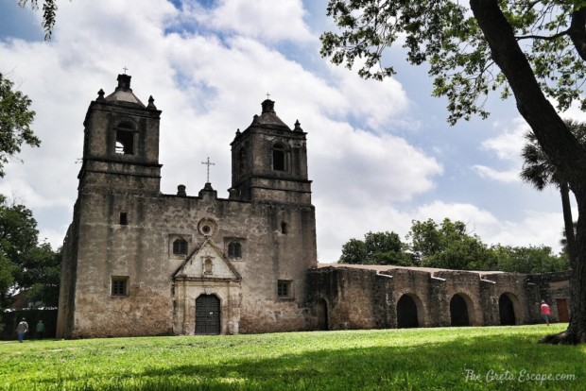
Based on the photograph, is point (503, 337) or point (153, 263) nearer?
point (503, 337)

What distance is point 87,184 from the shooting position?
23.5 m

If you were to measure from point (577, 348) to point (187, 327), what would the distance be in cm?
1843

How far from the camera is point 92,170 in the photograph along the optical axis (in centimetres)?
2372

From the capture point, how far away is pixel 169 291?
23.8 m

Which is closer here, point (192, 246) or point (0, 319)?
point (192, 246)

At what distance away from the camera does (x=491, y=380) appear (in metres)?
5.34

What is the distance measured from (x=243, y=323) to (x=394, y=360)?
60.0 feet

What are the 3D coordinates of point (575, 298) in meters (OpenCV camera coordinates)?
(5.07, 1.86, 9.44)

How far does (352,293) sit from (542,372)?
65.8ft

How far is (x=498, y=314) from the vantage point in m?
29.5

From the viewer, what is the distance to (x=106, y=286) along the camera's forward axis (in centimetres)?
2266

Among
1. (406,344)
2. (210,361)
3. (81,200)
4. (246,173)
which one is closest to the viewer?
(210,361)

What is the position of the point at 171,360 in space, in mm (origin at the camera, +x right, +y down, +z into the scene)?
(-2029, 2755, 8781)

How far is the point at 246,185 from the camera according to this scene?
1105 inches

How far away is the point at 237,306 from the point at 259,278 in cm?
182

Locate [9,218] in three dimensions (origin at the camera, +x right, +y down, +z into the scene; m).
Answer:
(-20.65, 1.69, 38.34)

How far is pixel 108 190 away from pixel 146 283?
4581mm

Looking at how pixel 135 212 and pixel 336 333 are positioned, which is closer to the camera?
pixel 336 333

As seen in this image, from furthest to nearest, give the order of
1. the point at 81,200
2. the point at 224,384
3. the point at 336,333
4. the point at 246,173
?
the point at 246,173, the point at 81,200, the point at 336,333, the point at 224,384

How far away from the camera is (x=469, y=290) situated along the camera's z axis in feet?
96.8

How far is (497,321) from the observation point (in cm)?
2920

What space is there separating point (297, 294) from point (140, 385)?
21633 mm
